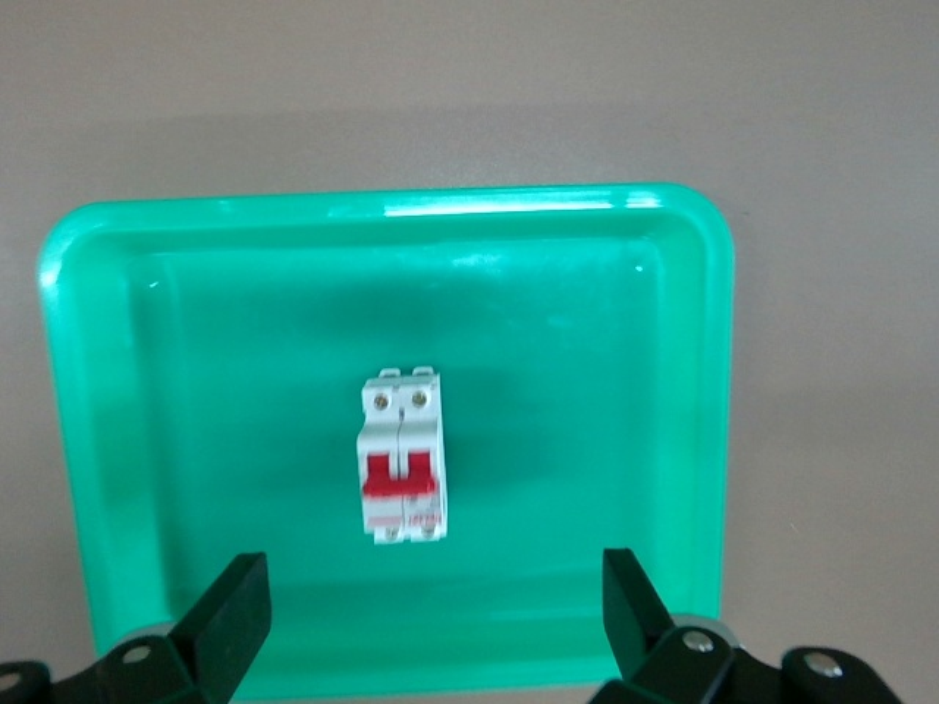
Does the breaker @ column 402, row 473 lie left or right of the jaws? left
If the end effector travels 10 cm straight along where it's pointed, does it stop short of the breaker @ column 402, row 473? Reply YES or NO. NO.
